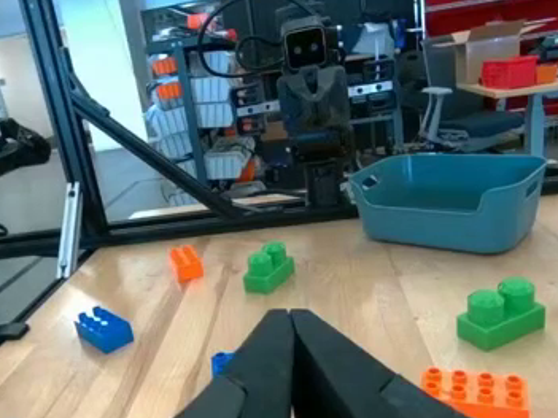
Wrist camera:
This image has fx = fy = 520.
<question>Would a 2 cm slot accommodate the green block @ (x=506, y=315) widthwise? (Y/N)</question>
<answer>N</answer>
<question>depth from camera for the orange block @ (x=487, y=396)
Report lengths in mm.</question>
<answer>316 mm</answer>
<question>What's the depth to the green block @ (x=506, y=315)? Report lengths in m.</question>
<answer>0.396 m</answer>
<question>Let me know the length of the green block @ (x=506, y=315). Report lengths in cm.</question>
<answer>6.1 cm</answer>
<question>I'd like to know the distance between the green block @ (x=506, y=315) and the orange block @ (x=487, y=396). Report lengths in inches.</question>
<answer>4.1 in</answer>
